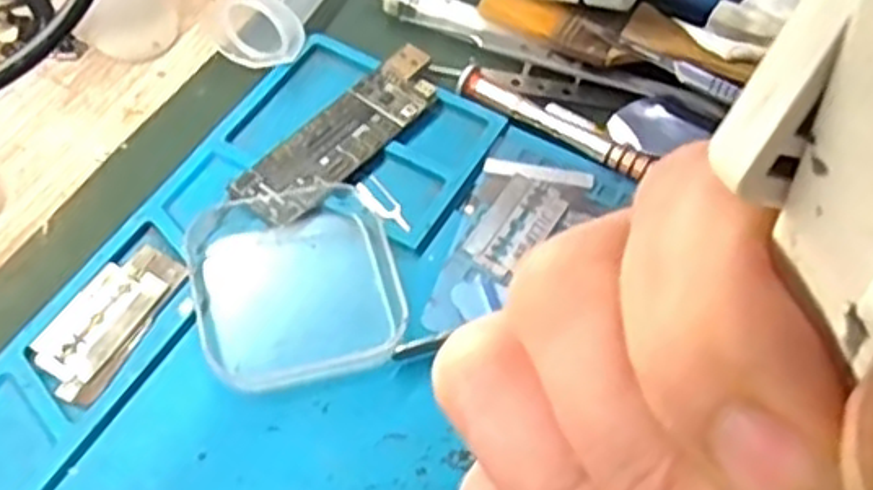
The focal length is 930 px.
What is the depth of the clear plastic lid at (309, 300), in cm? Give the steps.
Edges: (195, 312), (396, 265)
True span ~ 6.7 cm
Apparent span = sqrt((396 - 195)**2 + (312 - 265)**2) = 206 px
Depth = focal length * true span / apparent span = 930 * 6.7 / 206 = 30.2 cm
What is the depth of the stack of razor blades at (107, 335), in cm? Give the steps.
Edges: (179, 261), (54, 394)
True span ~ 5.7 cm
Apparent span = sqrt((179 - 54)**2 + (394 - 261)**2) = 183 px
Depth = focal length * true span / apparent span = 930 * 5.7 / 183 = 29.0 cm
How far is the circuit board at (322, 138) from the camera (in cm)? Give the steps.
Edges: (236, 199), (423, 50)
True span ~ 8.5 cm
Apparent span = sqrt((423 - 236)**2 + (199 - 50)**2) = 239 px
Depth = focal length * true span / apparent span = 930 * 8.5 / 239 = 33.1 cm
